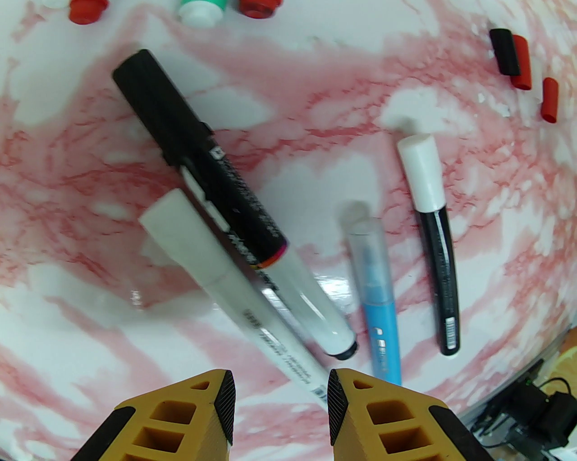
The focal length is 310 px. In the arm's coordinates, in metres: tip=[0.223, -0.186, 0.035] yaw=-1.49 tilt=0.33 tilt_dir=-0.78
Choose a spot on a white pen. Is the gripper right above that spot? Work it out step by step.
White pen: pixel (246, 301)
Going straight down, the gripper lands at: (251, 341)
Gap right in the picture ≈ -0.002 m
Gap up in the picture ≈ 0.018 m
Picture right, in the arm's axes = (cos(yaw), sin(yaw)) = (cos(-1.49), sin(-1.49)) = (0.081, -0.997)
Picture up, in the arm's axes = (-sin(yaw), cos(yaw)) = (0.997, 0.081)
Move = gap right × picture right + gap up × picture up = -0.002 × (0.081, -0.997) + 0.018 × (0.997, 0.081) = (0.018, 0.003) m
Goal = tip + move = (0.223, -0.186) + (0.018, 0.003) = (0.241, -0.183) m
Length of the move = √(0.018² + 0.003²) = 0.018 m
Lined up (within 0.02 m)? 0.018 < 0.02, so yes
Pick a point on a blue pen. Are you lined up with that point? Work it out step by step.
Blue pen: pixel (382, 323)
Going straight down, the gripper lands at: (251, 341)
Gap right in the picture ≈ 0.060 m
Gap up in the picture ≈ -0.005 m (measured in the arm's xy plane; from this camera angle, the point appears above the landing spot)
Picture right, in the arm's axes = (cos(yaw), sin(yaw)) = (cos(-1.49), sin(-1.49)) = (0.081, -0.997)
Picture up, in the arm's axes = (-sin(yaw), cos(yaw)) = (0.997, 0.081)
Move = gap right × picture right + gap up × picture up = 0.060 × (0.081, -0.997) + (-0.005) × (0.997, 0.081) = (0.000, -0.060) m
Goal = tip + move = (0.223, -0.186) + (0.000, -0.060) = (0.223, -0.246) m
Length of the move = √(0.000² + (-0.060)²) = 0.060 m
Lined up (within 0.02 m)? 0.060 ≥ 0.02, so no
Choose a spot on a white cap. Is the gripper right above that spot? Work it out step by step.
White cap: pixel (421, 169)
Going straight down, the gripper lands at: (251, 341)
Gap right in the picture ≈ 0.069 m
Gap up in the picture ≈ 0.065 m
Picture right, in the arm's axes = (cos(yaw), sin(yaw)) = (cos(-1.49), sin(-1.49)) = (0.081, -0.997)
Picture up, in the arm's axes = (-sin(yaw), cos(yaw)) = (0.997, 0.081)
Move = gap right × picture right + gap up × picture up = 0.069 × (0.081, -0.997) + 0.065 × (0.997, 0.081) = (0.070, -0.064) m
Goal = tip + move = (0.223, -0.186) + (0.070, -0.064) = (0.293, -0.250) m
Length of the move = √(0.070² + (-0.064)²) = 0.095 m
Lined up (within 0.02 m)? 0.095 ≥ 0.02, so no
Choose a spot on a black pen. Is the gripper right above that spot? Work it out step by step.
Black pen: pixel (444, 279)
Going straight down, the gripper lands at: (251, 341)
Gap right in the picture ≈ 0.097 m
Gap up in the picture ≈ 0.011 m
Picture right, in the arm's axes = (cos(yaw), sin(yaw)) = (cos(-1.49), sin(-1.49)) = (0.081, -0.997)
Picture up, in the arm's axes = (-sin(yaw), cos(yaw)) = (0.997, 0.081)
Move = gap right × picture right + gap up × picture up = 0.097 × (0.081, -0.997) + 0.011 × (0.997, 0.081) = (0.019, -0.096) m
Goal = tip + move = (0.223, -0.186) + (0.019, -0.096) = (0.242, -0.282) m
Length of the move = √(0.019² + (-0.096)²) = 0.098 m
Lined up (within 0.02 m)? 0.098 ≥ 0.02, so no
